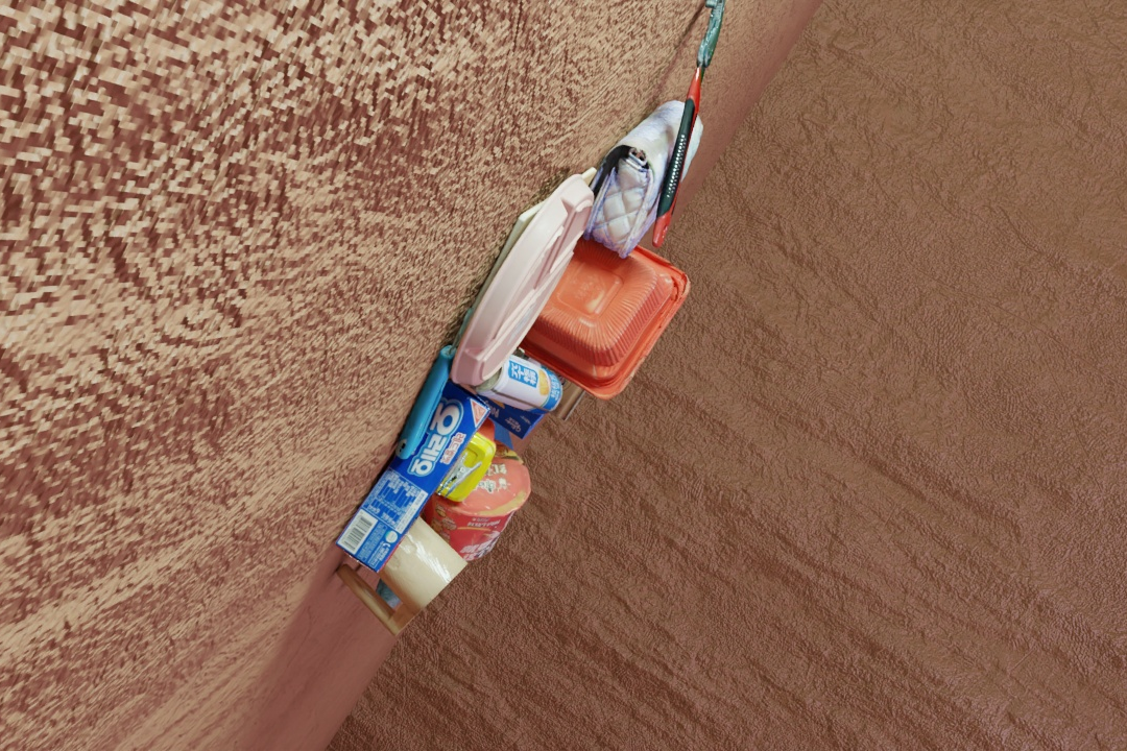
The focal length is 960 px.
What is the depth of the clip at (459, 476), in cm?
100.2
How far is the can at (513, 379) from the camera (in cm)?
106.5
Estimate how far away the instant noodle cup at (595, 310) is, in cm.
111.2
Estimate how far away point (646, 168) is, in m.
1.052
